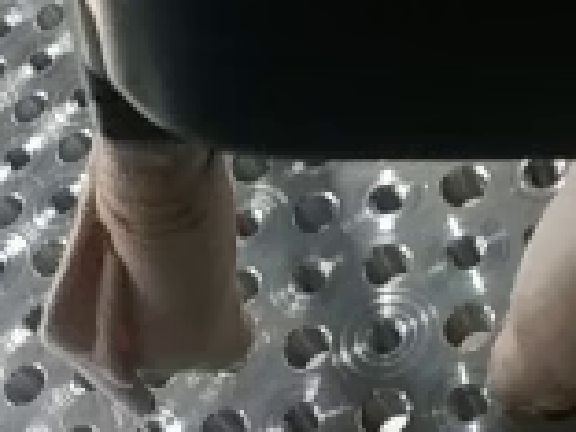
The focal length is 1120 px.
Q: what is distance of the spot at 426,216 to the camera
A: 19.7 centimetres.
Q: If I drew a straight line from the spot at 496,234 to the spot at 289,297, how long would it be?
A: 3.8 centimetres.
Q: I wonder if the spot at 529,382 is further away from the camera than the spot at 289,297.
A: No.
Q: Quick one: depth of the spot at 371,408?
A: 18.0 centimetres.
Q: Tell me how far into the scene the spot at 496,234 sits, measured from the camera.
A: 18.9 centimetres.
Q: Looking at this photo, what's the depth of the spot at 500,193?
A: 19.4 centimetres.
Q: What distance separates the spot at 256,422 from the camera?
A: 18.7 centimetres.
